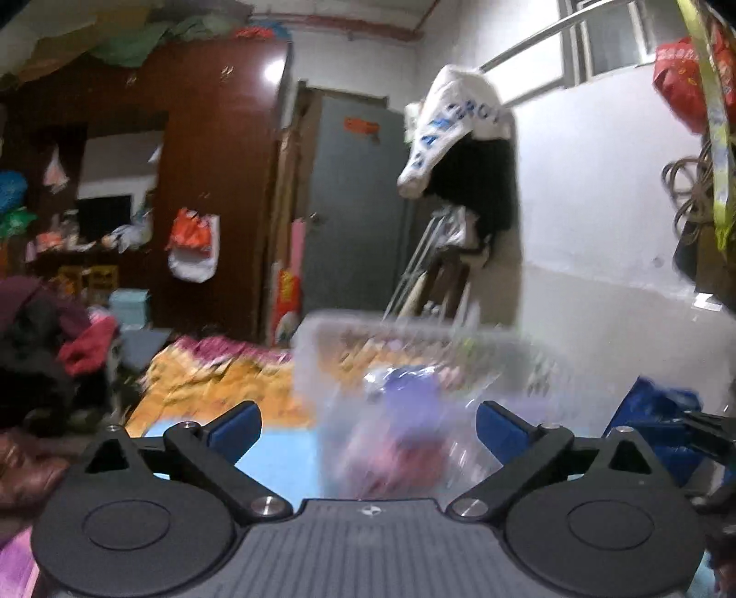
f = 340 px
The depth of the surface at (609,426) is 0.633 m.
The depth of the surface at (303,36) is 2.179 m.
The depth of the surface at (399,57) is 2.396 m.
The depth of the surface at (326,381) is 0.209 m.
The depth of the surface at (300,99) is 2.358 m.
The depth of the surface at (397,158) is 2.496 m.
